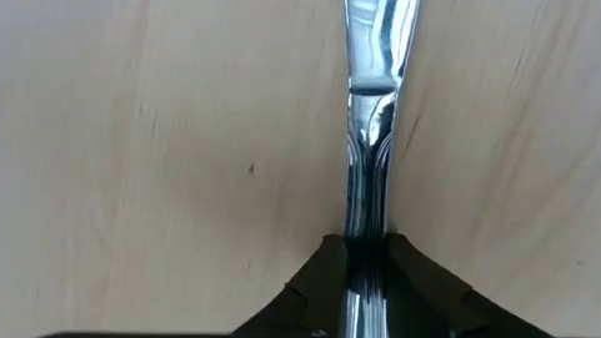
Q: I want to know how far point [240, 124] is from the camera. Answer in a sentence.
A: I'd estimate 10.1 centimeters.
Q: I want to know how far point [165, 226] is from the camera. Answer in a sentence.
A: I'd estimate 11.0 centimeters.
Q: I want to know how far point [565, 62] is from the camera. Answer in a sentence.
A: I'd estimate 8.7 centimeters.
